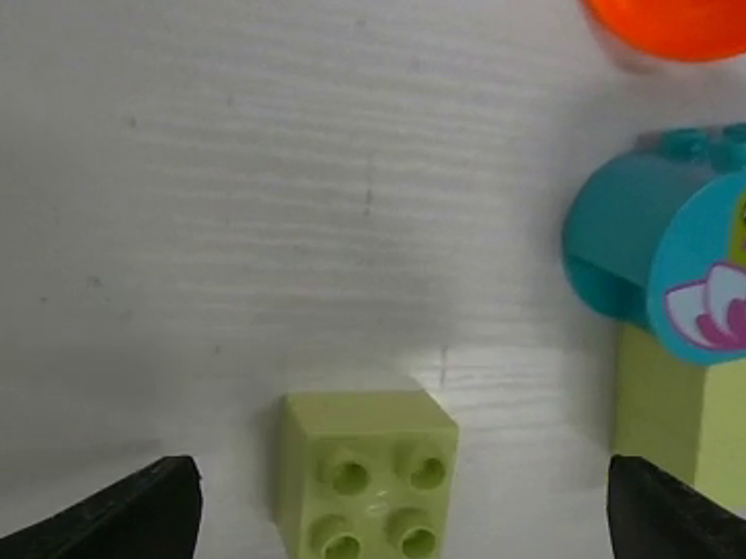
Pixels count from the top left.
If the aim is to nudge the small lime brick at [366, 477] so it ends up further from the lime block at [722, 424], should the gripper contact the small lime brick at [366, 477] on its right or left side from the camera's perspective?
right
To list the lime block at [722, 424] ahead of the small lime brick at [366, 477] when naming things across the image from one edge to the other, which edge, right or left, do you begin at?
right
